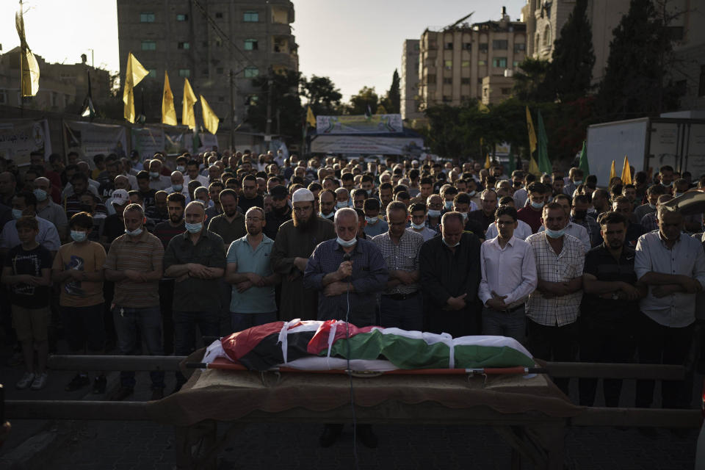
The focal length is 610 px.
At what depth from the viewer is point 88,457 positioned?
17.1 feet

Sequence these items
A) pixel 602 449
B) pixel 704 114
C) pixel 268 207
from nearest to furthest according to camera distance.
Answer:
1. pixel 602 449
2. pixel 268 207
3. pixel 704 114

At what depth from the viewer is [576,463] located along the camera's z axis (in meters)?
5.11

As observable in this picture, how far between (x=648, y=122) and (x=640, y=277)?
11.9 meters

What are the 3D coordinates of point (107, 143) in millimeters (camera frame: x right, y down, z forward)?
(-7286, -2720, 18250)

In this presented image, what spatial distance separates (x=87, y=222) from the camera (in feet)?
21.5

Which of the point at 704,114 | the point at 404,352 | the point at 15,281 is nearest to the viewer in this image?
the point at 404,352

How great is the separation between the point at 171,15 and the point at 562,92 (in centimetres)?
4705

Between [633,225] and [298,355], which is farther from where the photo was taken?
[633,225]

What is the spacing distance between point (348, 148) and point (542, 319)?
113 ft

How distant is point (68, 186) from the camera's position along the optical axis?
10.9 metres

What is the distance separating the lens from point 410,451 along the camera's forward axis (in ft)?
17.5

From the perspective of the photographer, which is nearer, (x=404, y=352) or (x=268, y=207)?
(x=404, y=352)

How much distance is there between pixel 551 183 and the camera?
12.3 m

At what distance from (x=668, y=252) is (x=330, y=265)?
3.23 metres

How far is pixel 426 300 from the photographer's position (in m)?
6.48

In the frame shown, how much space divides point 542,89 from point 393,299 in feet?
126

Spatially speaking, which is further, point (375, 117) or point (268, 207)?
point (375, 117)

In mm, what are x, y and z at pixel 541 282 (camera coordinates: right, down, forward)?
(1845, 462, 5984)

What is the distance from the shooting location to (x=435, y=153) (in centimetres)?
5534

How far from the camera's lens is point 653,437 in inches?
221

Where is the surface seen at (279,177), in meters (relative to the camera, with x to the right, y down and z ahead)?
(-1.41, -1.11, 11.82)

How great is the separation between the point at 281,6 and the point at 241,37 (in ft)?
18.3
